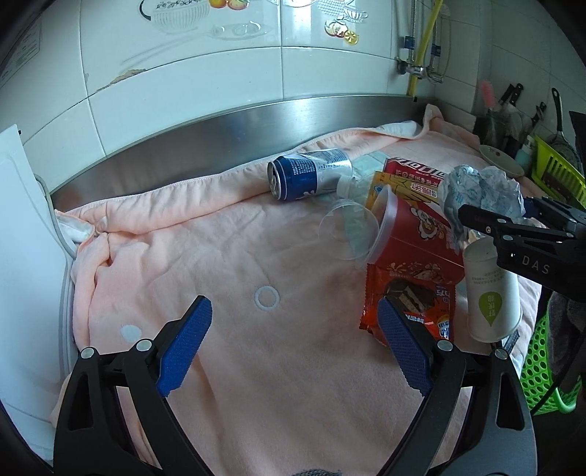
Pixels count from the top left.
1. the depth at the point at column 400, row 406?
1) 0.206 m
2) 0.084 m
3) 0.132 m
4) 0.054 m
3
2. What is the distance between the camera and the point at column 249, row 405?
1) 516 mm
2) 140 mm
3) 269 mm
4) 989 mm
2
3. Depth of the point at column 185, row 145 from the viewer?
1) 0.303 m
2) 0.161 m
1
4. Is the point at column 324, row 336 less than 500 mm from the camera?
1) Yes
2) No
1
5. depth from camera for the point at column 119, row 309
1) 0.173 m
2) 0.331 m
1
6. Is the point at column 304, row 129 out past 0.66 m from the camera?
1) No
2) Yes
1
